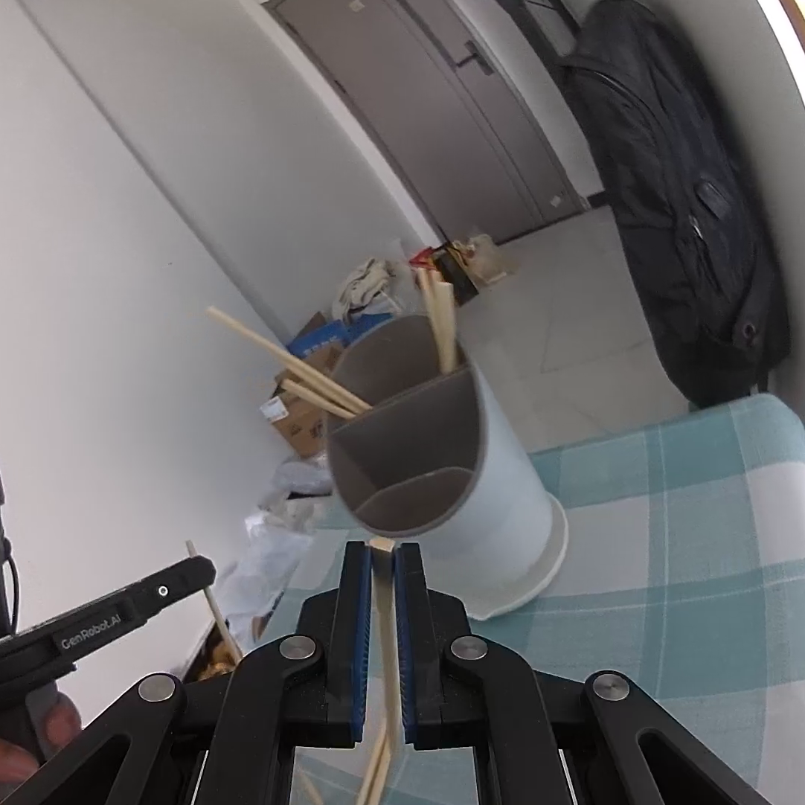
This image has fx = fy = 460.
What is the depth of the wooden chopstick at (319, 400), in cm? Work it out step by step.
True span ≈ 5.3 cm
Edge pixels: (282, 380), (351, 418)
Apparent span = √((351 − 282)² + (418 − 380)²) = 79 px
Distance = focal length × true span ÷ apparent span = 460 × 5.3 ÷ 79 = 30.9 cm
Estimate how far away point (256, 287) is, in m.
1.469
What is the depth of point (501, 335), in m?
1.541
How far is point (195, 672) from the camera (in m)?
0.954
